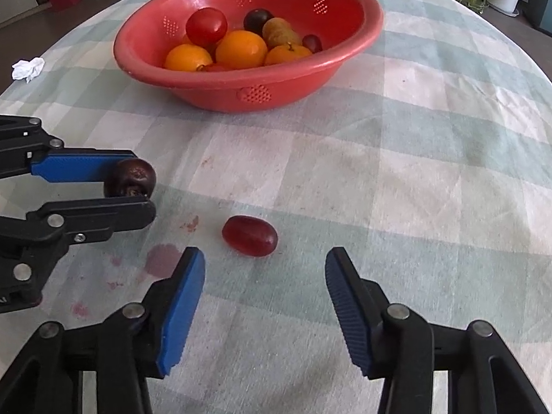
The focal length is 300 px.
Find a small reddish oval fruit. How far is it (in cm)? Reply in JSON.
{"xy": [249, 234], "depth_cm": 13.9}
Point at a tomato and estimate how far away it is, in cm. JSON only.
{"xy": [205, 26], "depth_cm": 19.4}
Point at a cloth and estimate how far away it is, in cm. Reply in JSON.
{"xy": [439, 159], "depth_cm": 16.5}
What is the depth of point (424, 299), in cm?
12.2
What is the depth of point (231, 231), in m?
0.142
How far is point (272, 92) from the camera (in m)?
0.167
